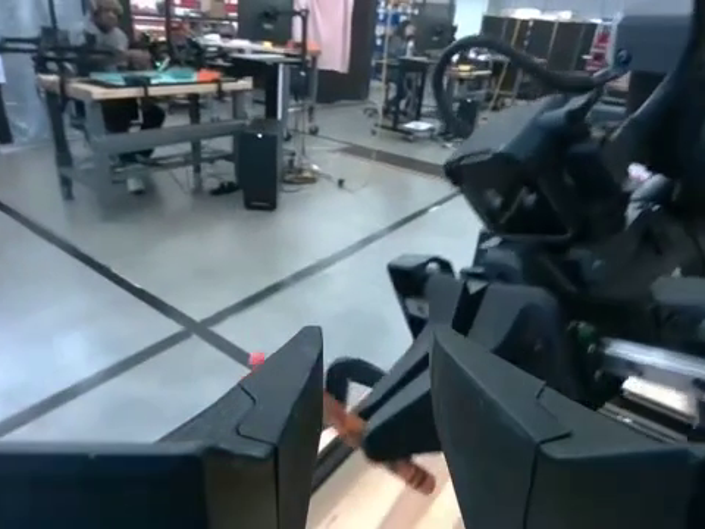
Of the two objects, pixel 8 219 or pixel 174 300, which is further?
pixel 8 219

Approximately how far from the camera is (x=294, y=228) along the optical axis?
3.377 m

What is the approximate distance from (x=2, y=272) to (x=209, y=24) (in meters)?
2.879

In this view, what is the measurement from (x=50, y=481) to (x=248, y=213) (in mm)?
3634

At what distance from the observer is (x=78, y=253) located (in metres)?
2.754

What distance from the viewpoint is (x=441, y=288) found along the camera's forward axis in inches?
8.14

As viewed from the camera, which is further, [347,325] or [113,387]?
[347,325]

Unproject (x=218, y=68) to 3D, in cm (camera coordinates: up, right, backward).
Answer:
(157.8, -108.4, -379.5)

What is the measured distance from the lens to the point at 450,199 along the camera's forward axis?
13.994ft

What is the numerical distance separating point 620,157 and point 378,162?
5.123 meters

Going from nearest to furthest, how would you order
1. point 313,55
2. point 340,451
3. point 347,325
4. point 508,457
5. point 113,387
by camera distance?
1. point 508,457
2. point 340,451
3. point 113,387
4. point 347,325
5. point 313,55

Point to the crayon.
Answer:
(416, 476)

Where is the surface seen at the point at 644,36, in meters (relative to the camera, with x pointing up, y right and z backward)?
(0.088, 0.112, -0.186)

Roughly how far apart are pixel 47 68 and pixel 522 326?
4.005 metres

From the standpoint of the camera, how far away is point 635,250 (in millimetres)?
188

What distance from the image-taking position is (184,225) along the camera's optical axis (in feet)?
10.720

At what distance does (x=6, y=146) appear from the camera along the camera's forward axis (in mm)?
4481

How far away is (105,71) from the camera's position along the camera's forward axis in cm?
321.4
